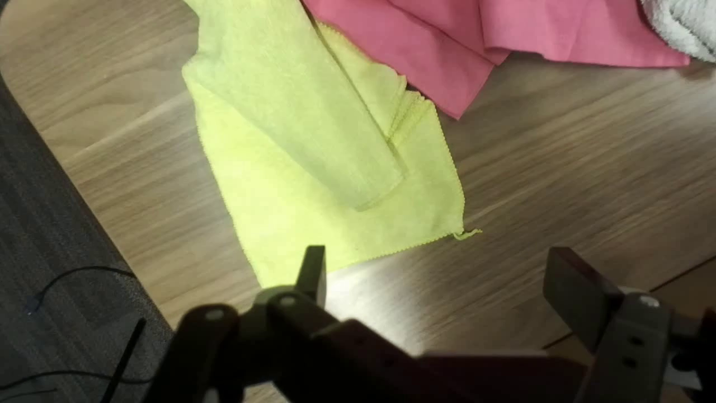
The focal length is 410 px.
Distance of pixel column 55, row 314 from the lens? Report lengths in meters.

~1.058 m

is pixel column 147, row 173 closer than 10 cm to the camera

no

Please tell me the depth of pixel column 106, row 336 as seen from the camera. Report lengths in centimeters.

~107.0 cm

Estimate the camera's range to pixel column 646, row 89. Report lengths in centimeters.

~28.8 cm

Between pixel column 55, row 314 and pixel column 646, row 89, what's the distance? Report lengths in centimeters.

~130.2 cm

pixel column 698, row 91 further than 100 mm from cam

yes

